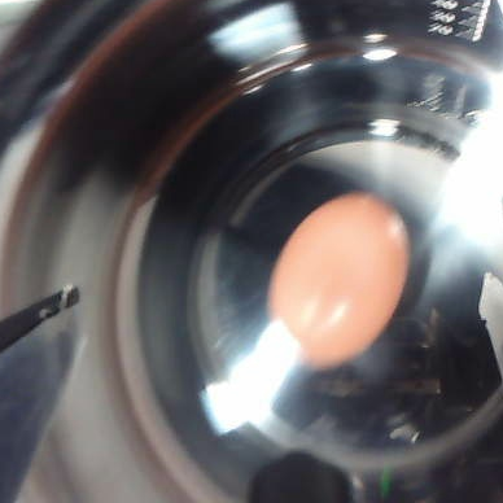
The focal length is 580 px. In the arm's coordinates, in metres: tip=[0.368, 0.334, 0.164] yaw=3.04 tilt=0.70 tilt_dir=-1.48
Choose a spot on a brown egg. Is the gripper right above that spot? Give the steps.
Brown egg: pixel (339, 276)
Where the gripper would land: (316, 325)
Error right in the image ≈ 0.009 m
Error up in the image ≈ 0.015 m
Image right, in the arm's axes = (cos(yaw), sin(yaw)) = (cos(3.04), sin(3.04)) = (-0.995, 0.101)
Image up, in the arm's axes = (-sin(yaw), cos(yaw)) = (-0.101, -0.995)
Move = error right × image right + error up × image up = 0.009 × (-0.995, 0.101) + 0.015 × (-0.101, -0.995) = (-0.010, -0.014) m
Goal = tip + move = (0.368, 0.334) + (-0.010, -0.014) = (0.358, 0.320) m
Length of the move = √((-0.010)² + (-0.014)²) = 0.017 m
Lined up (within 0.02 m)? 0.017 < 0.02, so yes
